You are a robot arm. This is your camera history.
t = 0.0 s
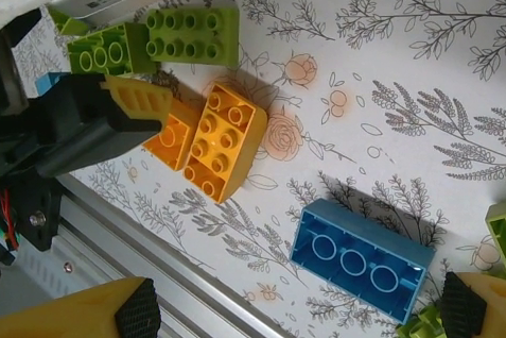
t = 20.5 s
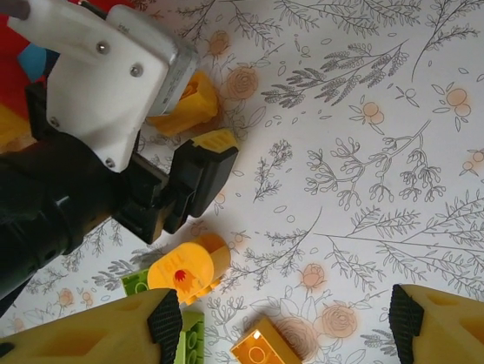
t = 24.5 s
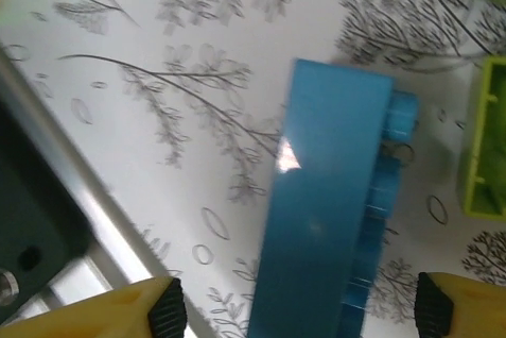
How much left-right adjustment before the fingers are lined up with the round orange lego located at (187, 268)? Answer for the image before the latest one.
Should be 2.8 inches left.
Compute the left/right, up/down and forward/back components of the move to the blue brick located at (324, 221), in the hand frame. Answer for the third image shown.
It's 0.2 inches right, 0.9 inches up and 0.1 inches back.
